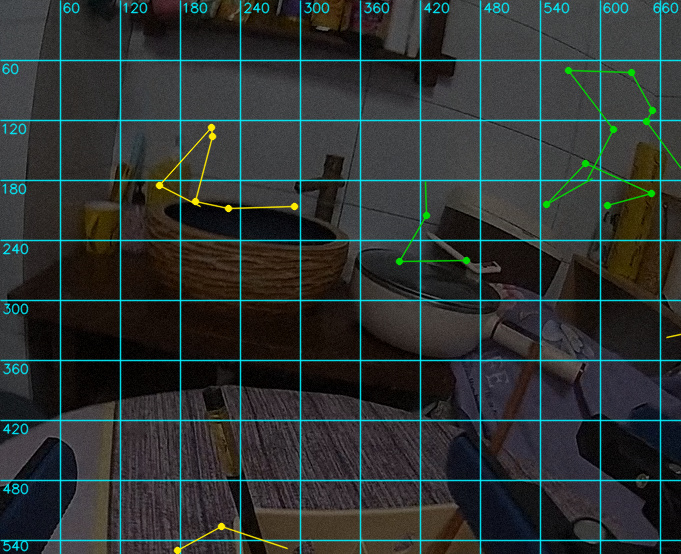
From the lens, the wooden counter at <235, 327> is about 73.4 cm away.
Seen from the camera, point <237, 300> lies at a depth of 72.9 cm.
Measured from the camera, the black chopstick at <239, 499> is 18.6 cm away.
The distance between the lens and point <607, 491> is 60.9 cm.
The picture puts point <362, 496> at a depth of 42.9 cm.
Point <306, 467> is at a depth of 45.3 cm.
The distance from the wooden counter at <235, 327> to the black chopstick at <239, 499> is 56.3 cm.
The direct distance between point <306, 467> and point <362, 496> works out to 6.8 cm.
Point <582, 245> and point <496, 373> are 68.4 cm apart.
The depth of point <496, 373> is 77.3 cm.
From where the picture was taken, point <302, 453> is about 47.3 cm away.
